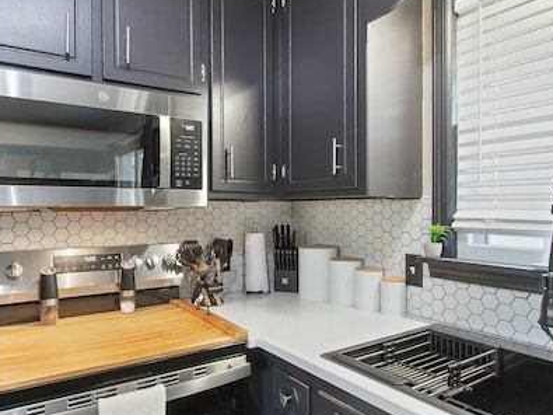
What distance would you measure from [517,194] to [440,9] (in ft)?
2.56

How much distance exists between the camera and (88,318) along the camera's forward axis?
5.09 ft

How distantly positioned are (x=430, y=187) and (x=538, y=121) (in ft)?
1.36

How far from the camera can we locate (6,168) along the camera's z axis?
119 cm

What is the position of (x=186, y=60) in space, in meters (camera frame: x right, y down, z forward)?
(-0.36, -0.59, 1.60)

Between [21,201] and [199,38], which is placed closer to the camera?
[21,201]

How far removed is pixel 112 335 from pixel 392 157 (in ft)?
3.97

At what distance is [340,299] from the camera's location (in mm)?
1799

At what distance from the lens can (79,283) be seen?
157 centimetres

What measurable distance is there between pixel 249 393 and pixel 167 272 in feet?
2.19

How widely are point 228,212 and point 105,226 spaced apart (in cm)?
62

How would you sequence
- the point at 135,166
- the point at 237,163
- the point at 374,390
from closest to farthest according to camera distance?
the point at 374,390 → the point at 135,166 → the point at 237,163

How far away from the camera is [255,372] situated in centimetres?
140

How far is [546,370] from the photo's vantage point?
114 cm

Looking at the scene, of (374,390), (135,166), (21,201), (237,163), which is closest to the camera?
(374,390)

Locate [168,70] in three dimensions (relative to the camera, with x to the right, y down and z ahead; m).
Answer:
(-0.43, -0.53, 1.55)

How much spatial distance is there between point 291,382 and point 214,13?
1468mm

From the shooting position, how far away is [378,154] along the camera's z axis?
4.89ft

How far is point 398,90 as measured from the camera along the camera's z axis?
1564 millimetres

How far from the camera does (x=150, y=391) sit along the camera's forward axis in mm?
1132

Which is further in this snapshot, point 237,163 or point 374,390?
point 237,163

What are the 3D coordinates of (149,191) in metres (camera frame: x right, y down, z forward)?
(-0.47, -0.06, 1.43)

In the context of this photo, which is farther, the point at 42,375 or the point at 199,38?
the point at 199,38
